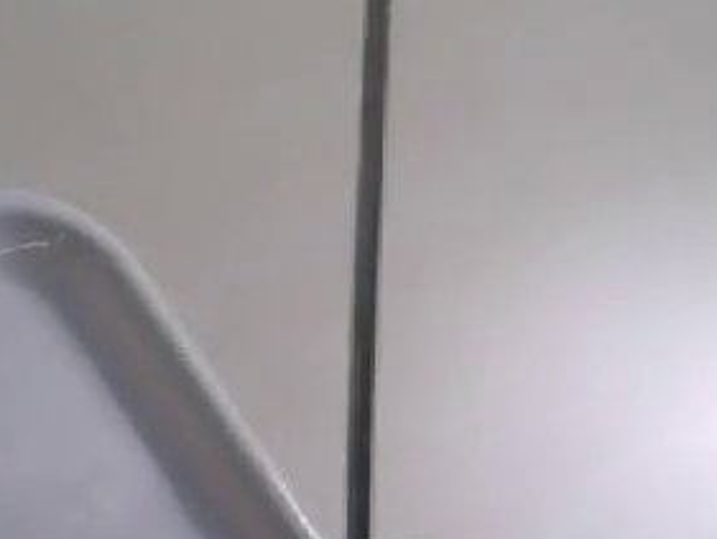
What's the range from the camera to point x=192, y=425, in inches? It's about 11.0 in away.
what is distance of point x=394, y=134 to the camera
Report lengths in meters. About 0.382 m from the camera.
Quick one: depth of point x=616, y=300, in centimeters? Around 39.8 cm.
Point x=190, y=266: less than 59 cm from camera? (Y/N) Y
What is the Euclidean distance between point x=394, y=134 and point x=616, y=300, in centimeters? I'd say 8.8 cm.
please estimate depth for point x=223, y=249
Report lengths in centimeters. About 31.8 cm from the camera.
